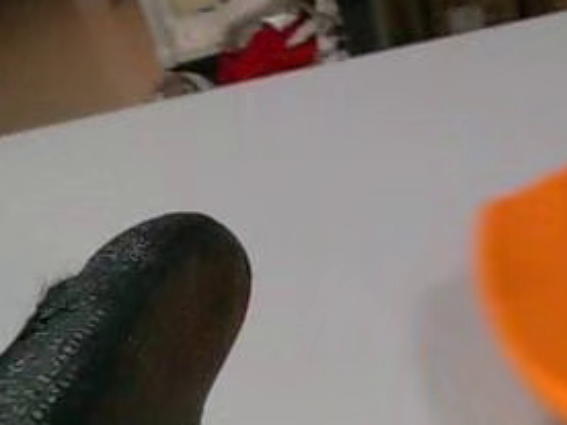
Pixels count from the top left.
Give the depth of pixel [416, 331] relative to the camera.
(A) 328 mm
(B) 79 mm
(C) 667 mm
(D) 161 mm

(A) 328 mm

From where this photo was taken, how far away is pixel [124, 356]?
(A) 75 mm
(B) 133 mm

(A) 75 mm

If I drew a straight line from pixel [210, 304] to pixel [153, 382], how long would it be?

17 mm.

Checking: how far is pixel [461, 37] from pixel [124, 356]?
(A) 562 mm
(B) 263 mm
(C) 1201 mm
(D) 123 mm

(A) 562 mm

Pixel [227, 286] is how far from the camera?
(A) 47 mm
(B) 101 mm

(B) 101 mm

